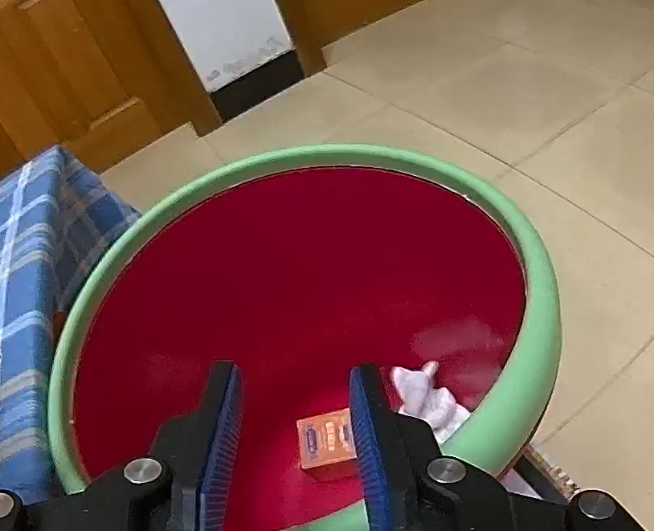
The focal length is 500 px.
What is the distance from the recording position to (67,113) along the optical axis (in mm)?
1607

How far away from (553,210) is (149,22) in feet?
4.28

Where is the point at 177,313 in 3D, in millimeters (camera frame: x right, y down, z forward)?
(-94, 31, 306)

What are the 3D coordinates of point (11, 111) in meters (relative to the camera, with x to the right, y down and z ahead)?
(-1.155, -0.562, 1.497)

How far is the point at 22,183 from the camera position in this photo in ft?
1.31

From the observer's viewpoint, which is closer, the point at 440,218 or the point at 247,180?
the point at 440,218

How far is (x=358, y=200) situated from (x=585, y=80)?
1.23 metres

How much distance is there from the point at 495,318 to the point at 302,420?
0.20 metres

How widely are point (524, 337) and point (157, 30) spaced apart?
5.247 ft

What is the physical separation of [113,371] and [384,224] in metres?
0.18

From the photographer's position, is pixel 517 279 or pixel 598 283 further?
pixel 598 283

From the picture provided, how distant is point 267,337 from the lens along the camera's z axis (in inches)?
14.09

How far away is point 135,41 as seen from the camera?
1.57 m

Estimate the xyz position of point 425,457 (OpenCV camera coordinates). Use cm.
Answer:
(1.8, 3.5, 8.4)

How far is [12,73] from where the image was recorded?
142.7 cm

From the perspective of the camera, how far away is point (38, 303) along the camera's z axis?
9.94 inches

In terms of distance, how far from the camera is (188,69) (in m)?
1.52

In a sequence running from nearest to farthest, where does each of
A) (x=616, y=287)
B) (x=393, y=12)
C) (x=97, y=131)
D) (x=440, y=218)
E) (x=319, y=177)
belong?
(x=440, y=218) < (x=319, y=177) < (x=616, y=287) < (x=97, y=131) < (x=393, y=12)

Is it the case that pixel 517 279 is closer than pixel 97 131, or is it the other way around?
pixel 517 279

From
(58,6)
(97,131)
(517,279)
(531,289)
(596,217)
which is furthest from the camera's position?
(97,131)

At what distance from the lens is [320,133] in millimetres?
1413

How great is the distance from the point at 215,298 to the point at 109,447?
127mm

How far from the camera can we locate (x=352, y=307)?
355 mm
